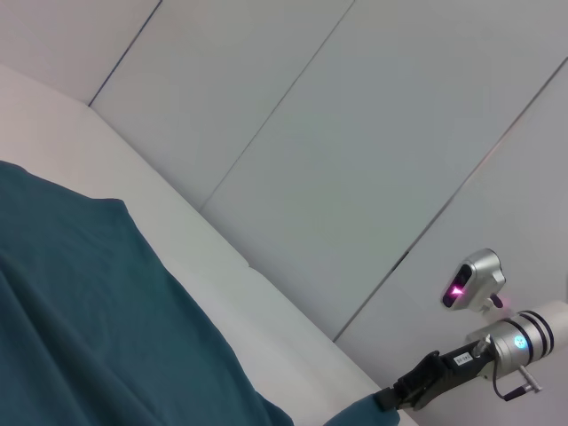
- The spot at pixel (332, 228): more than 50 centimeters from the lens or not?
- Yes
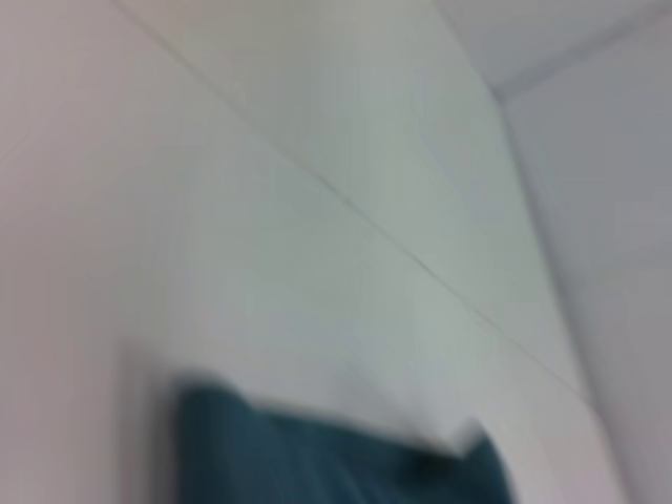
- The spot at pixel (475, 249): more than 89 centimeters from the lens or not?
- No
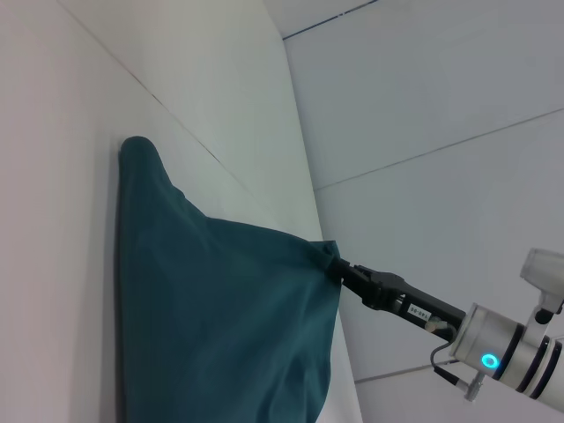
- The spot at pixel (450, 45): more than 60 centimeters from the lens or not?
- Yes
